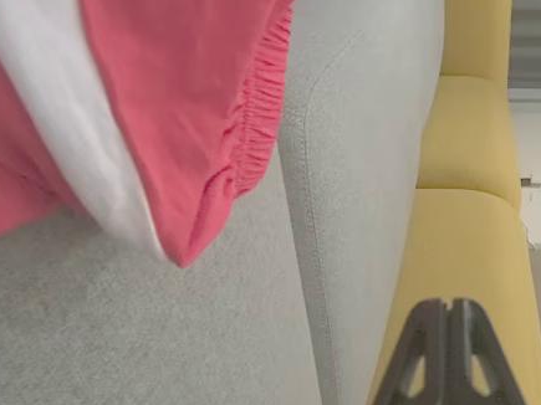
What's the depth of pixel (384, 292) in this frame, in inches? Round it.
Its depth is about 40 inches.

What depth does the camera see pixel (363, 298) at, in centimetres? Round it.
85 centimetres, roughly.

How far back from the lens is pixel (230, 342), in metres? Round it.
Roughly 0.32 metres.

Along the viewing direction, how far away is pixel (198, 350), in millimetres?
287 millimetres from the camera.

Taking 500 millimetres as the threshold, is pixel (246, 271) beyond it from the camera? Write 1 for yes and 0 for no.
0

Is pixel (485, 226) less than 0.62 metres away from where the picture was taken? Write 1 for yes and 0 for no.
0

